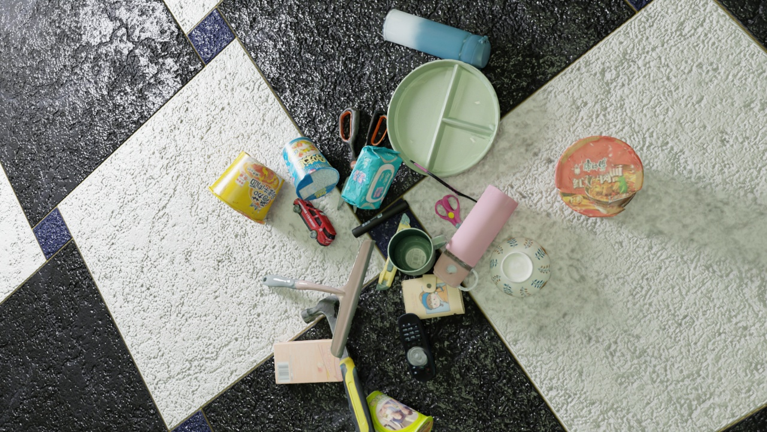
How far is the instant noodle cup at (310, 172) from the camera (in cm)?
115.5
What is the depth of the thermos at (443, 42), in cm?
109.8
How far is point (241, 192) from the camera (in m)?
1.12
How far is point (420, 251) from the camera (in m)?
1.01
